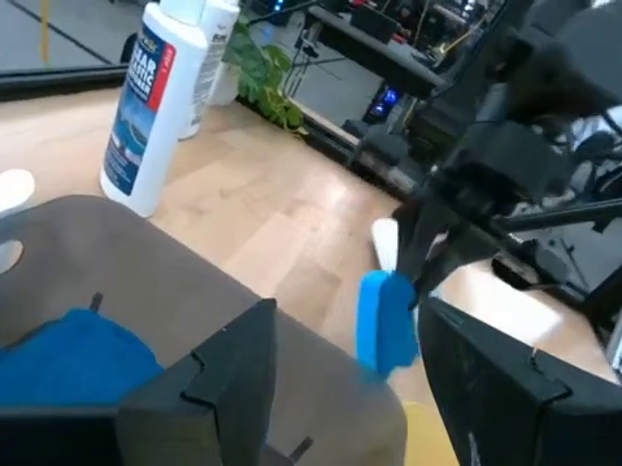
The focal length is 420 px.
Operator: Give the two-axis move, ignoring depth, that centers the gripper on the white bottle located at column 172, row 44. Give it in cm. Reply in plain English.
Robot: Shift it 10 cm to the left and 8 cm up.
